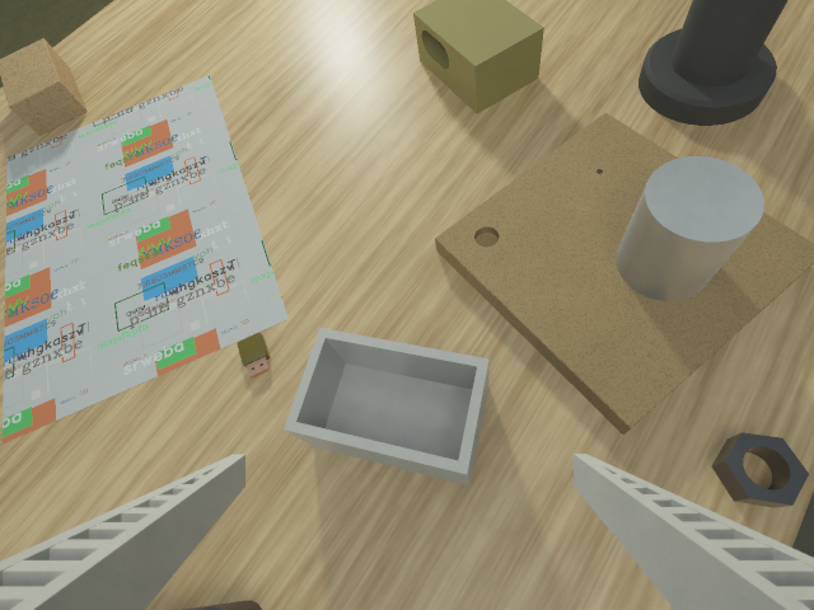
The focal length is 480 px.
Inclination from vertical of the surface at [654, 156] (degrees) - 90 degrees
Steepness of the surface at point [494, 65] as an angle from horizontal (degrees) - 89 degrees
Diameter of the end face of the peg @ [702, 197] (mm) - 54 millimeters
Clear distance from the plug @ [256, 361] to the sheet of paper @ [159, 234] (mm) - 5 millimeters
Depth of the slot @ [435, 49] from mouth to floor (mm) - 12 millimeters
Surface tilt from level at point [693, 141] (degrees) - 0 degrees
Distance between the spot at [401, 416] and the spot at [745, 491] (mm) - 179 millimeters
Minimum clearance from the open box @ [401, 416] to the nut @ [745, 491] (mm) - 122 millimeters
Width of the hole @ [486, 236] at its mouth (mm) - 16 millimeters
